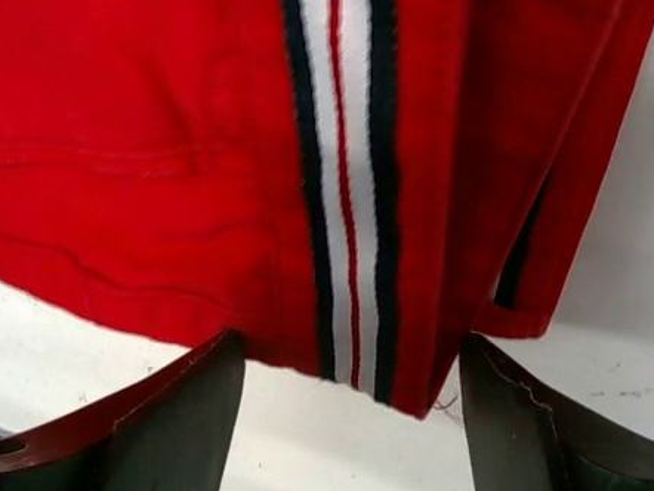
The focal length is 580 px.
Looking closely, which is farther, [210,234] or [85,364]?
[85,364]

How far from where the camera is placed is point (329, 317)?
0.148 meters

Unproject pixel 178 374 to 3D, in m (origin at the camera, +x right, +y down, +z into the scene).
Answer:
(-0.028, 0.025, 0.111)

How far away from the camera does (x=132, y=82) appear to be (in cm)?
14.4

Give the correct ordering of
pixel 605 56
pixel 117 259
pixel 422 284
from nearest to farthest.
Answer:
pixel 605 56 → pixel 422 284 → pixel 117 259

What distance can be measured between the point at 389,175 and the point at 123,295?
0.105 meters

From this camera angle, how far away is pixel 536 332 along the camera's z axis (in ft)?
0.476

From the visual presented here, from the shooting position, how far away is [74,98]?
15.5cm

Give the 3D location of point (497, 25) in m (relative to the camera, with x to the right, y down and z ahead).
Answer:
(0.031, -0.040, 0.105)

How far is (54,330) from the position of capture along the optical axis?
0.239m

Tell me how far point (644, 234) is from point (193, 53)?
0.111 metres

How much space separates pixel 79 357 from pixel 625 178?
0.214m

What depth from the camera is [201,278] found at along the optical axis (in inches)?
6.63

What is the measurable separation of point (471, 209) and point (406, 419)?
0.098 metres

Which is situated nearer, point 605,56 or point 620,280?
point 605,56

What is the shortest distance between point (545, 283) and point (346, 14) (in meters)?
0.077

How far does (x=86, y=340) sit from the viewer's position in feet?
0.771

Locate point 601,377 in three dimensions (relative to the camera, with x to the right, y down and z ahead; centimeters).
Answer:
(7.9, 3.8, 15.8)

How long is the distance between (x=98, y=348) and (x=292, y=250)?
5.17 inches

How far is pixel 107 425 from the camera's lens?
0.087 meters

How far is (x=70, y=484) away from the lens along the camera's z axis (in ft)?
0.224

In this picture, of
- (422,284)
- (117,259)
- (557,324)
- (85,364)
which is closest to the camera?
(422,284)

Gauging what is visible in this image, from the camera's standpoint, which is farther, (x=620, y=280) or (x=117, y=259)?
(x=117, y=259)
